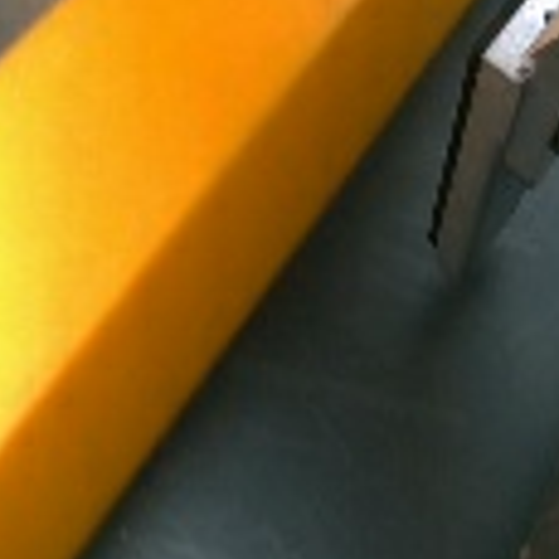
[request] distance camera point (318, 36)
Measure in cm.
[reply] 11.5 cm
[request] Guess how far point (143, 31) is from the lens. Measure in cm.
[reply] 11.5 cm
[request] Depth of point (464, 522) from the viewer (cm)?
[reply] 12.3 cm
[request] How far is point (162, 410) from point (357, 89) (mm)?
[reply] 53 mm
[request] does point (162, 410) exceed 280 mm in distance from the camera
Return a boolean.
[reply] false
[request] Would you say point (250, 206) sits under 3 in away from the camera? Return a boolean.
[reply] false
